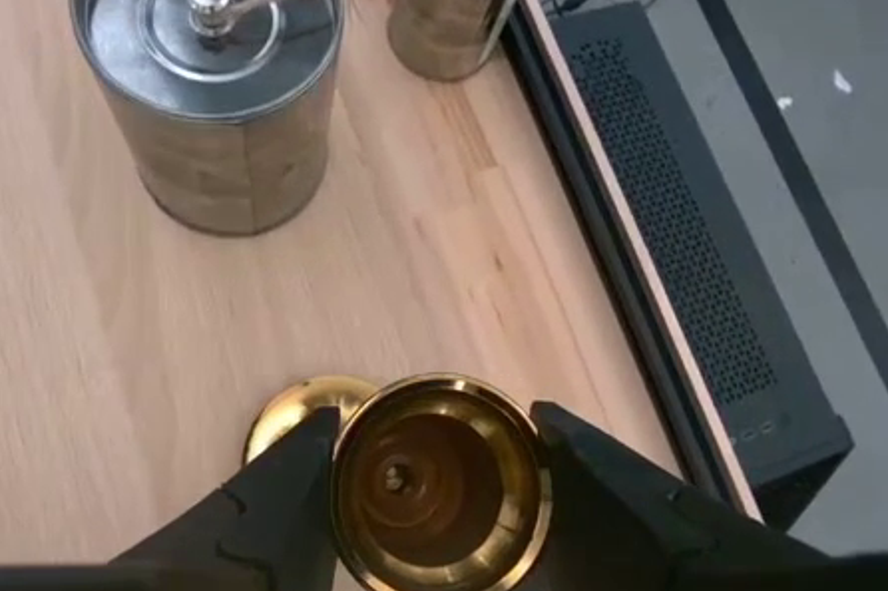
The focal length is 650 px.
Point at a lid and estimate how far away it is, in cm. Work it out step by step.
Position in the image: (212, 76)
Opposite edges: (80, 40), (337, 40)
Apparent span = 337 - 80 = 257 px
Real span ≈ 7.0 cm
Depth = focal length × real span / apparent span = 650 × 7.0 / 257 = 17.7 cm
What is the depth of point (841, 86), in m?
1.54
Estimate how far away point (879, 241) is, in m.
1.46
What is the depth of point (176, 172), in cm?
20.7
